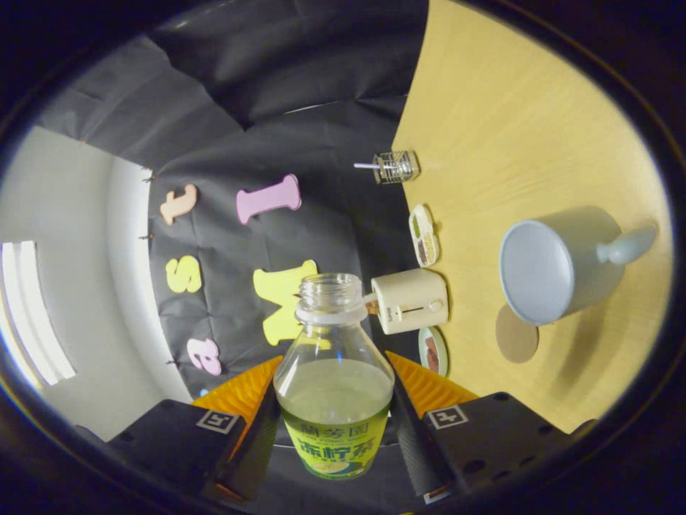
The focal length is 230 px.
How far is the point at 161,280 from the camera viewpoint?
2.956 feet

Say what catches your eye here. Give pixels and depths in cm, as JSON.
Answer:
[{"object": "bottle", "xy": [334, 387], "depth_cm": 8.3}]

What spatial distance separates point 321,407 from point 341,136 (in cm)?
93.5

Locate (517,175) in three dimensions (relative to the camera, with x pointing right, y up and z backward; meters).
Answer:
(0.206, 0.111, -0.193)

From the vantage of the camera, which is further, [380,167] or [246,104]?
[246,104]

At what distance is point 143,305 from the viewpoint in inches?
39.93

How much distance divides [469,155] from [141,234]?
1597mm

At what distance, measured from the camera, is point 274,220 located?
829 millimetres

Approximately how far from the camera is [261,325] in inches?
33.12

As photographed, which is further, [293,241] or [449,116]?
[293,241]

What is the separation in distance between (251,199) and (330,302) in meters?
0.879

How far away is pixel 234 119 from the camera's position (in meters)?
0.744

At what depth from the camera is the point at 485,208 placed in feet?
0.933

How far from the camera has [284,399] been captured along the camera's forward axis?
0.276 ft

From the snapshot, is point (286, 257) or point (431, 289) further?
point (286, 257)

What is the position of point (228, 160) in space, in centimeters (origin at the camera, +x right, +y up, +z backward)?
(-50.9, 50.4, -85.4)

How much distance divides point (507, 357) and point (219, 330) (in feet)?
3.310

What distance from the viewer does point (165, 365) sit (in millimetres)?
989
